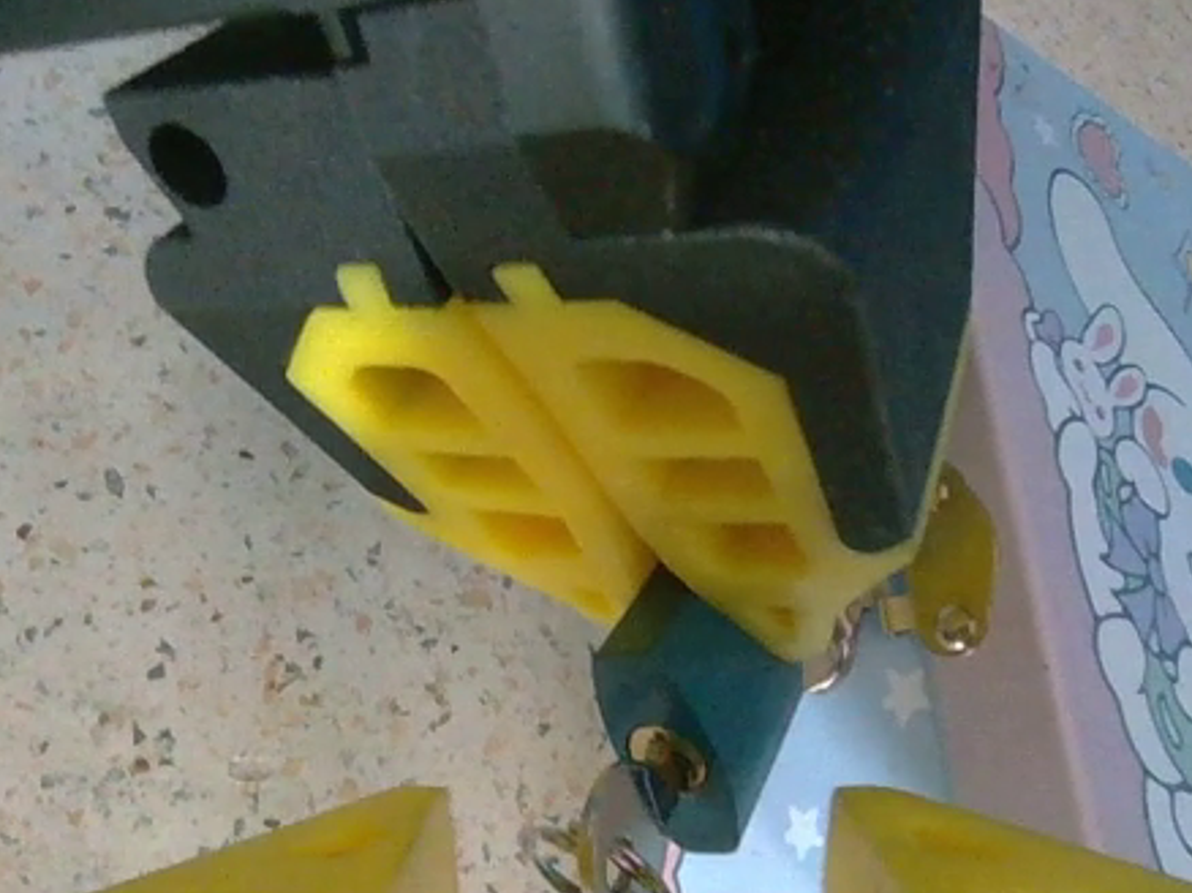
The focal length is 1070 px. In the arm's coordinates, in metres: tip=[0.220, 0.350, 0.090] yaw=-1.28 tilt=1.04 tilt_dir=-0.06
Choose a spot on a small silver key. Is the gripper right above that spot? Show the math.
Small silver key: at (632, 823)
Where the gripper would land: (615, 845)
Error right in the picture ≈ 0.002 m
Error up in the picture ≈ 0.003 m
Picture right, in the arm's axes = (cos(yaw), sin(yaw)) = (cos(-1.28), sin(-1.28)) = (0.287, -0.958)
Picture up, in the arm's axes = (-sin(yaw), cos(yaw)) = (0.958, 0.287)
Move = error right * picture right + error up * picture up = 0.002 * (0.287, -0.958) + 0.003 * (0.958, 0.287) = (0.003, -0.001) m
New position = tip + move = (0.220, 0.350) + (0.003, -0.001) = (0.223, 0.349) m
Distance to move = sqrt(0.003^2 + (-0.001)^2) = 0.003 m
Lined up (within 0.02 m)? 0.003 < 0.02, so yes
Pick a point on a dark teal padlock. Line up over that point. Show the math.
Dark teal padlock: at (722, 701)
Where the gripper would land: (615, 845)
Error right in the picture ≈ 0.008 m
Error up in the picture ≈ 0.013 m
Picture right, in the arm's axes = (cos(yaw), sin(yaw)) = (cos(-1.28), sin(-1.28)) = (0.287, -0.958)
Picture up, in the arm's axes = (-sin(yaw), cos(yaw)) = (0.958, 0.287)
Move = error right * picture right + error up * picture up = 0.008 * (0.287, -0.958) + 0.013 * (0.958, 0.287) = (0.015, -0.004) m
New position = tip + move = (0.220, 0.350) + (0.015, -0.004) = (0.235, 0.346) m
Distance to move = sqrt(0.015^2 + (-0.004)^2) = 0.016 m
Lined up before moving (within 0.02 m)? 0.016 < 0.02, so yes
